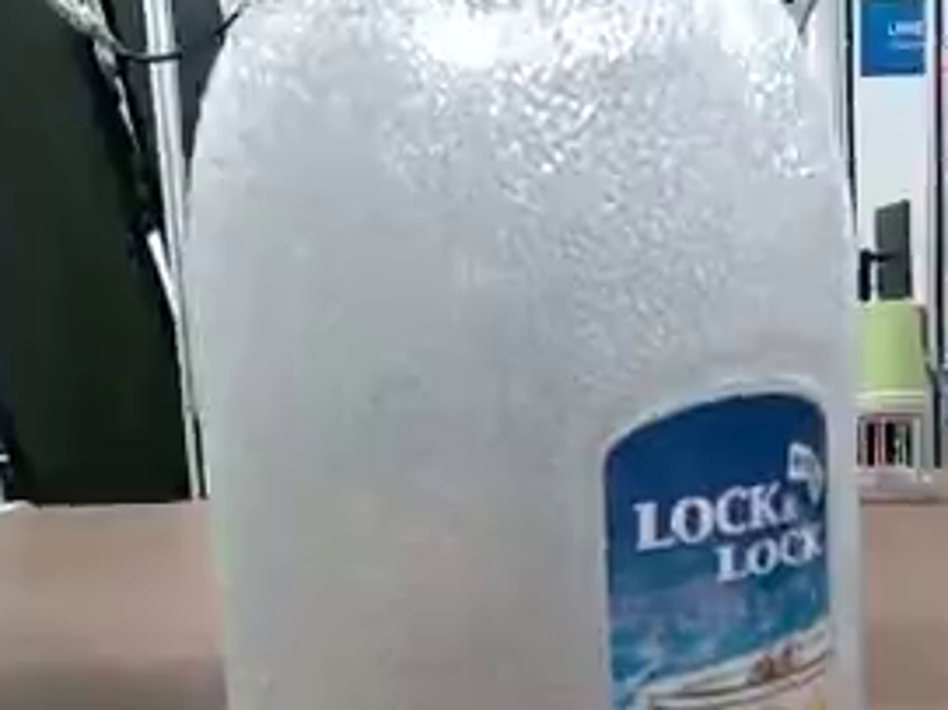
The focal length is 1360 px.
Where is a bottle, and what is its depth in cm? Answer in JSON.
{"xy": [526, 253], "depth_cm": 14.8}
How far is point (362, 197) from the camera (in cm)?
14.8
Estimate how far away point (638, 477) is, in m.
0.155
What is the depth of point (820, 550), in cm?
17.5
